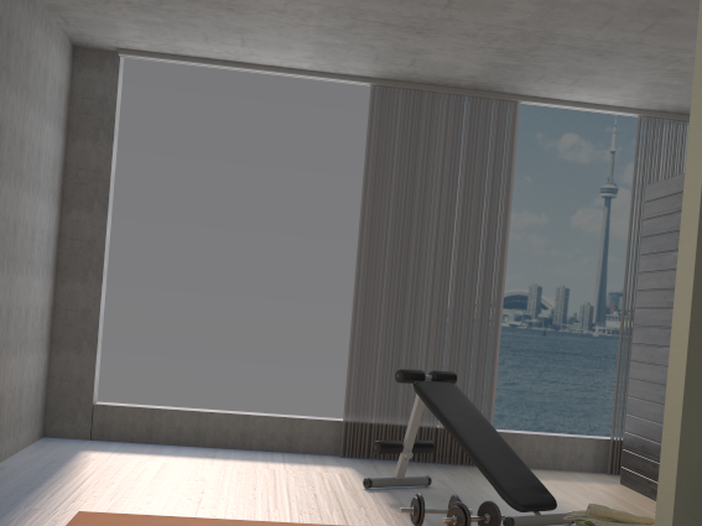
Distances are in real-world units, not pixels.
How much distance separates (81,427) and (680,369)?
4804mm

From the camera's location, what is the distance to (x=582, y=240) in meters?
37.4

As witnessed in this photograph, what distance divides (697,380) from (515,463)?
1.81 meters

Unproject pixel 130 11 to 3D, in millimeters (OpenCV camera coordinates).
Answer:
(-1325, -1514, 6892)

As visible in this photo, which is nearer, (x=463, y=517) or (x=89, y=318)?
(x=463, y=517)

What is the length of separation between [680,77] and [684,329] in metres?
3.11

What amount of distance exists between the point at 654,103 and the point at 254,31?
2.96 m

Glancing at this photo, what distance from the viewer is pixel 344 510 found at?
229 inches

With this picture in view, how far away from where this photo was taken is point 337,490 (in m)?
6.45

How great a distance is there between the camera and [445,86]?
8080mm

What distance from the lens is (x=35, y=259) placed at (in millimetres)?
7202

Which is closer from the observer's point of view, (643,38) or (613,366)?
(643,38)

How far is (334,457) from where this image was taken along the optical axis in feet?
26.1

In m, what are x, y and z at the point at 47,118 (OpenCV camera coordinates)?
(-1.93, -0.92, 7.29)

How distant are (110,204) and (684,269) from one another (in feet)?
15.6

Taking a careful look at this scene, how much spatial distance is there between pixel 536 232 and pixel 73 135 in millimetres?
31322

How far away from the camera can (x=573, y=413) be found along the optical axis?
122 ft

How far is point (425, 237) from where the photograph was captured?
808cm

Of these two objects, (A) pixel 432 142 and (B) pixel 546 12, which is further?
(A) pixel 432 142

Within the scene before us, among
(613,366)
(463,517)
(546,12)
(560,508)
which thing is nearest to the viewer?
(463,517)

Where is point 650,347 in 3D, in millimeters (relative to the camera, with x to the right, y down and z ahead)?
(2036, 569, 7322)

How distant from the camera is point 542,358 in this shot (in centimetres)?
3771

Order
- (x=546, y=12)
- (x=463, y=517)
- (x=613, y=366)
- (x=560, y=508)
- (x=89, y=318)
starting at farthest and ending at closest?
(x=613, y=366) > (x=89, y=318) > (x=560, y=508) > (x=546, y=12) > (x=463, y=517)
